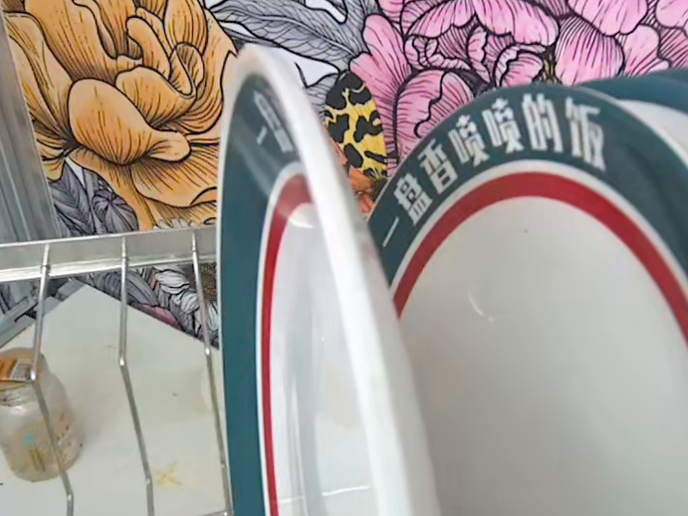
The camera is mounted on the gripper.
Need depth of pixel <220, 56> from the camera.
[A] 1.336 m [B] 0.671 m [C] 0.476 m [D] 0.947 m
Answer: C
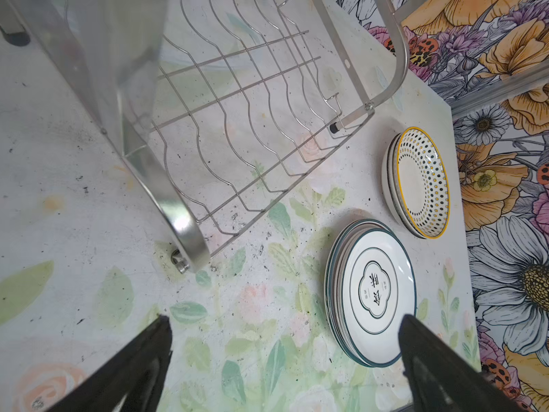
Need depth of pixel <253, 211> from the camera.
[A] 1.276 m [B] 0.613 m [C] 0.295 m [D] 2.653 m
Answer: C
